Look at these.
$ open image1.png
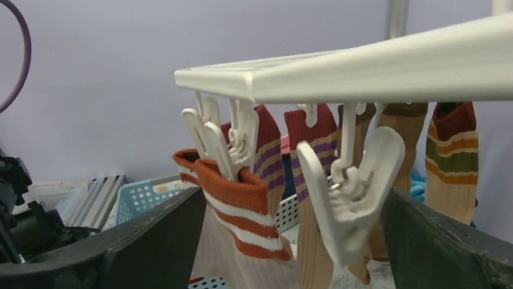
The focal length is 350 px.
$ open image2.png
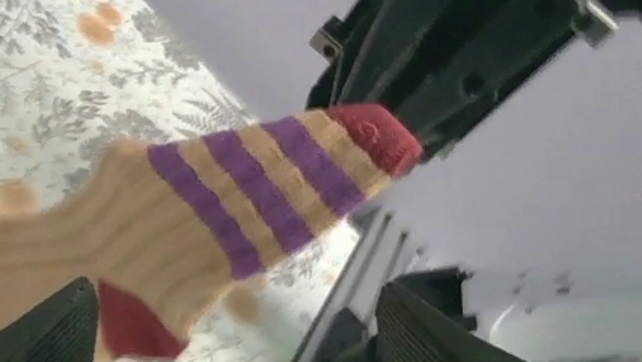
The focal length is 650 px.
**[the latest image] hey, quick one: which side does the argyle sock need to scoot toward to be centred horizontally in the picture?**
right

